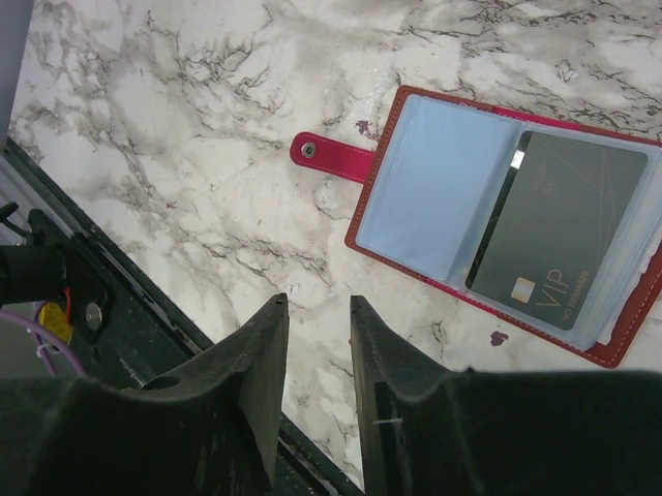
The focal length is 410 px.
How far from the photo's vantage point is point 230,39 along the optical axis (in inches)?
12.67

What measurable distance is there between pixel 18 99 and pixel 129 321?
14.51 inches

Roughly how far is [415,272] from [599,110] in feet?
0.403

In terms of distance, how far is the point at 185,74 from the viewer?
351mm

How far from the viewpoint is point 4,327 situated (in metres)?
0.558

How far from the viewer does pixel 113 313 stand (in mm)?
418

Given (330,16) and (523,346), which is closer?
(523,346)

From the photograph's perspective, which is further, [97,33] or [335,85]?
[97,33]

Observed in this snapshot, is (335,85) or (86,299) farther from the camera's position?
(86,299)

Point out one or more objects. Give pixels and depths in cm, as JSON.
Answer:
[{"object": "black VIP card", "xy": [558, 243], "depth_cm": 19.1}]

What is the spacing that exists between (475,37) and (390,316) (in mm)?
168

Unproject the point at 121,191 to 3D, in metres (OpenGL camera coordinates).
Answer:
(-0.216, 0.060, -0.408)

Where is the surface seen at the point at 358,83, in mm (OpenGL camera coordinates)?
(16, 109, -262)

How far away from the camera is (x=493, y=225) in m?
0.208

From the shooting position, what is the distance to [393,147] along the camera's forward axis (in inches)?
9.31

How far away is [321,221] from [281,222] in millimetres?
35

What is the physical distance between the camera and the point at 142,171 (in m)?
0.388

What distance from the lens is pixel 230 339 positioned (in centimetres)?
10.1
